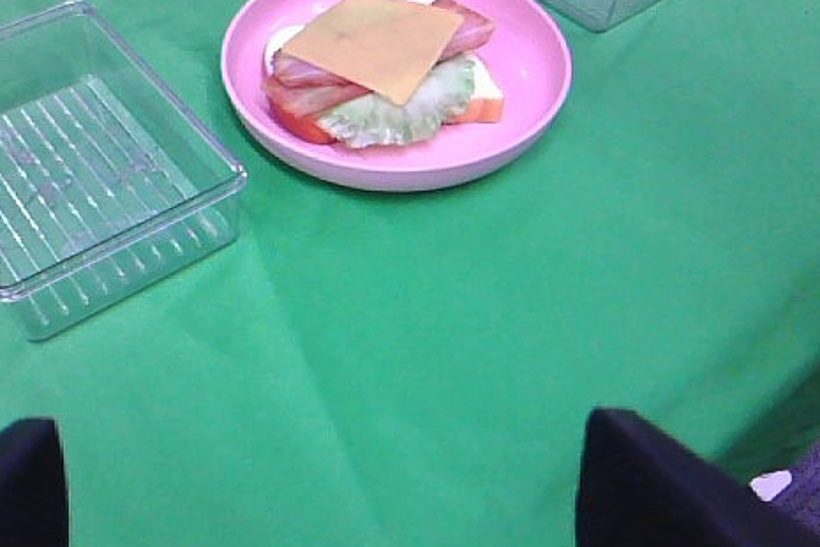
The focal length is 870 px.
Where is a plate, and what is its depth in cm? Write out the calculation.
Position in the image: (524, 53)
Opposite edges: (223, 72), (570, 72)
Apparent span = 570 - 223 = 347 px
Physical span: about 20.7 cm
Distance from the camera = focal length * physical span / apparent span = 870 * 20.7 / 347 = 51.9 cm
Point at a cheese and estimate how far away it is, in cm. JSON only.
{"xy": [376, 41], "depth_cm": 52.7}
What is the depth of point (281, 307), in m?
0.441
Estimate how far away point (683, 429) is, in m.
0.399
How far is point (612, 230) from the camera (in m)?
0.475
